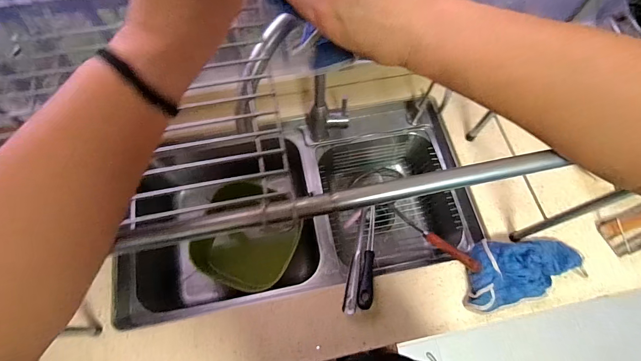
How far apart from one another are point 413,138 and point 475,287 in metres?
0.38

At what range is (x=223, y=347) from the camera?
1.994 ft

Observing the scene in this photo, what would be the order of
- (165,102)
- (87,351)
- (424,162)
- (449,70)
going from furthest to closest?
(424,162) > (87,351) > (449,70) > (165,102)

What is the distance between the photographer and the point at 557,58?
0.636 feet

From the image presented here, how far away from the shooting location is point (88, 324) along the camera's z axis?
1.984 feet

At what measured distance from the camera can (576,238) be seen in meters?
0.69

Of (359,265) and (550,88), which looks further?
(359,265)

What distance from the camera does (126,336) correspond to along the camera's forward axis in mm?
616

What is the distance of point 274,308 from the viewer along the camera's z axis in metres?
0.64

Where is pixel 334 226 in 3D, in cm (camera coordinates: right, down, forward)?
(3.4, 11.0, 77.8)

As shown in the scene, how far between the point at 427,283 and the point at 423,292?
0.066ft

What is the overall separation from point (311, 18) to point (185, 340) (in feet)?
1.97

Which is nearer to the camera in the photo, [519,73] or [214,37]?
[214,37]

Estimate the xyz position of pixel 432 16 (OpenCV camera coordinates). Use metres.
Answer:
(0.080, -0.117, 0.233)

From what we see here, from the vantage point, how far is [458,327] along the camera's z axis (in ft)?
2.04

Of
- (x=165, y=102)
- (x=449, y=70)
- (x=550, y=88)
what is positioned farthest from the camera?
(x=449, y=70)

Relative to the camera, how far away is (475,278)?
635 millimetres

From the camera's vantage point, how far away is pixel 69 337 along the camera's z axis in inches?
23.47

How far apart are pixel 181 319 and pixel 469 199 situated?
65.5 cm

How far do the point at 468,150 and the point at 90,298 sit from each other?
849mm

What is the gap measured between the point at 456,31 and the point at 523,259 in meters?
0.56

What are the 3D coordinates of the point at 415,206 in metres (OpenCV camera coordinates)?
(0.263, 0.072, 0.901)

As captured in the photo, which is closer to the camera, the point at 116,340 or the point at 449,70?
the point at 449,70
